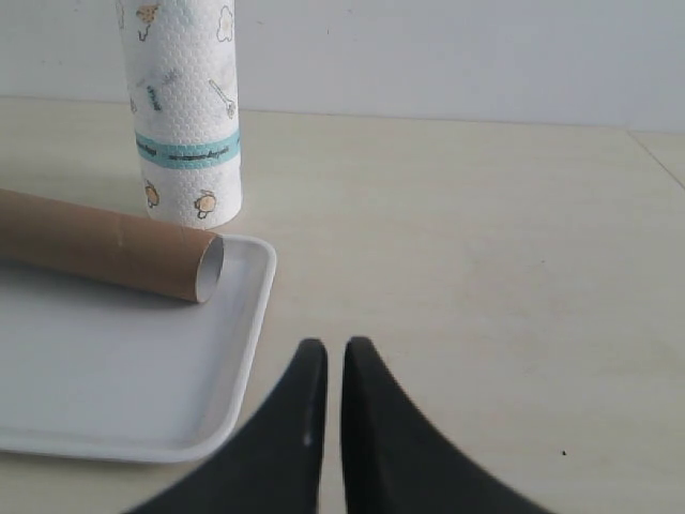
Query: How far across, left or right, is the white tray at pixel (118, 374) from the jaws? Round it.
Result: Left by 0.13 m
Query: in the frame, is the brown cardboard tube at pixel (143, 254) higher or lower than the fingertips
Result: Higher
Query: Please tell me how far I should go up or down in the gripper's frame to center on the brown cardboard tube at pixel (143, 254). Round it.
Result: Down by 0.06 m
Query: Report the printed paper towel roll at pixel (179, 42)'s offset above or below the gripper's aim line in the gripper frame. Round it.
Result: Up by 0.07 m
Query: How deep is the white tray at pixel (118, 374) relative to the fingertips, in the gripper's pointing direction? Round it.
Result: 0.17 m
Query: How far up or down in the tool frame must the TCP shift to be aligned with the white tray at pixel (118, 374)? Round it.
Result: Down by 0.12 m
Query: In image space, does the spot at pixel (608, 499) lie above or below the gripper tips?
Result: Below
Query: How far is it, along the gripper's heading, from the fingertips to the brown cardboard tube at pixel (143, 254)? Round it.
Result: 0.23 m
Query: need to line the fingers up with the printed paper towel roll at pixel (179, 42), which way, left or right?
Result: Left
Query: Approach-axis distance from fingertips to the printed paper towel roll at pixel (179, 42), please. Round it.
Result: 0.29 m
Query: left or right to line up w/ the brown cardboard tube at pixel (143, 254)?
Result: Left
